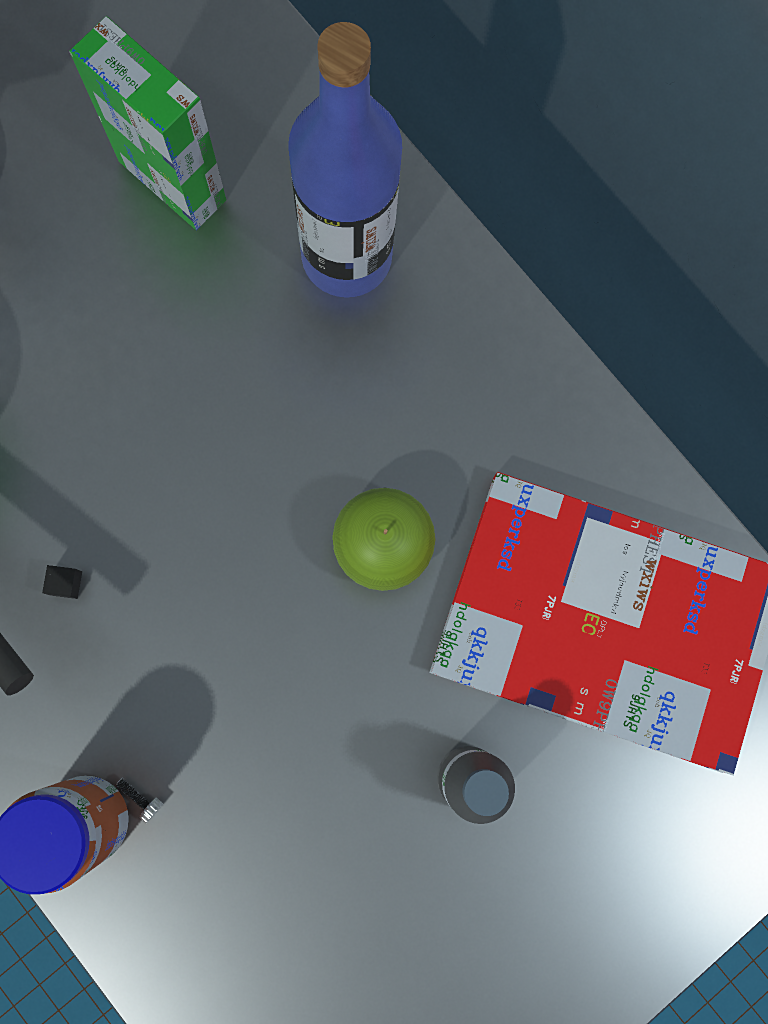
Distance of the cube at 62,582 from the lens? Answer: Roughly 33.1 inches
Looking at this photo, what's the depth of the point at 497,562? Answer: Roughly 33.4 inches
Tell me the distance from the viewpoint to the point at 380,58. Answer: Roughly 54.6 inches
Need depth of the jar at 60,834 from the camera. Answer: Roughly 27.8 inches
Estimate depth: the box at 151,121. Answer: Roughly 29.4 inches
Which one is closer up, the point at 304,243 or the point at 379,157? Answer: The point at 379,157
